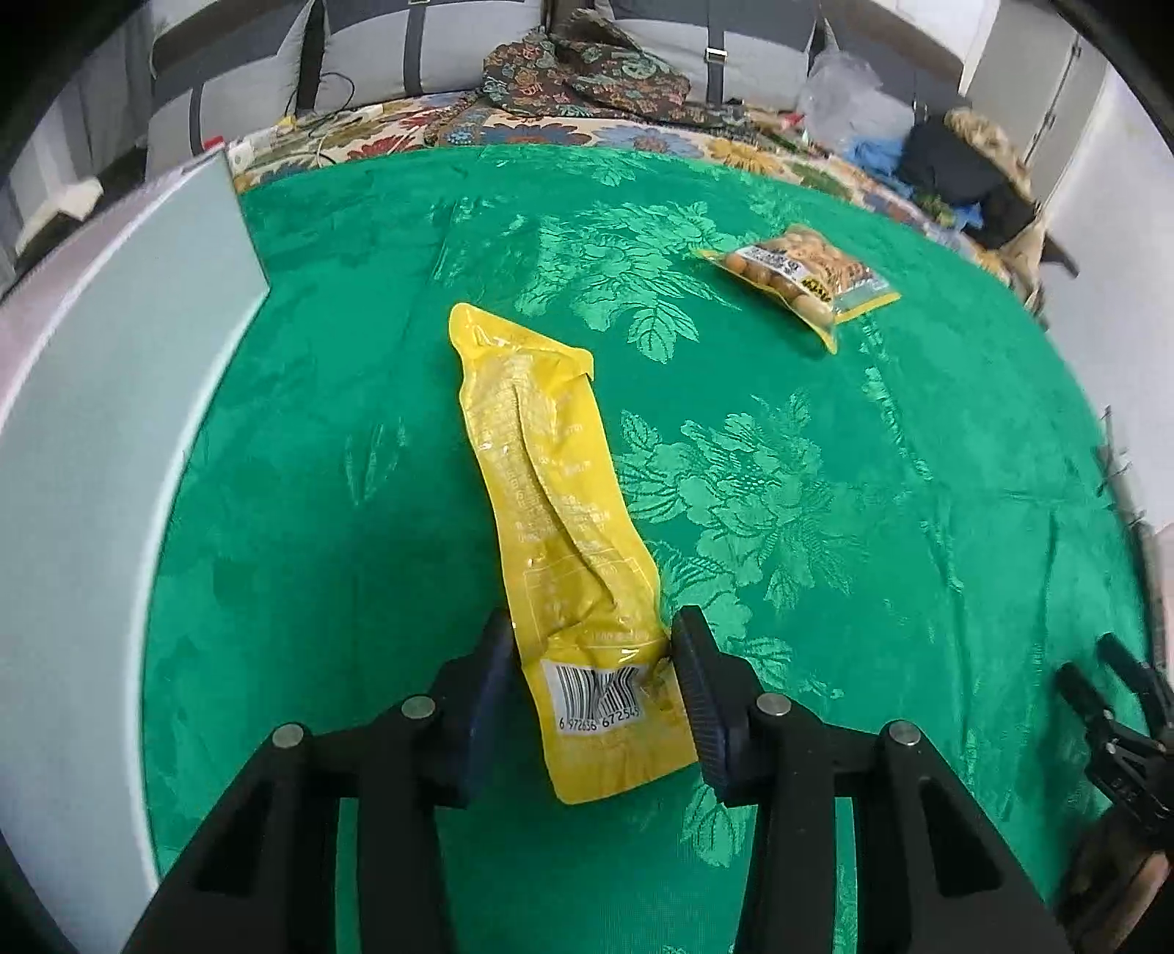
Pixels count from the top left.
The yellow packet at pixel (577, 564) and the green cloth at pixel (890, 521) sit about fourteen centimetres from each other.
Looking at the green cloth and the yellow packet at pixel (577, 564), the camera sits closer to the yellow packet.
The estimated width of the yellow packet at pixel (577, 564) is four centimetres.
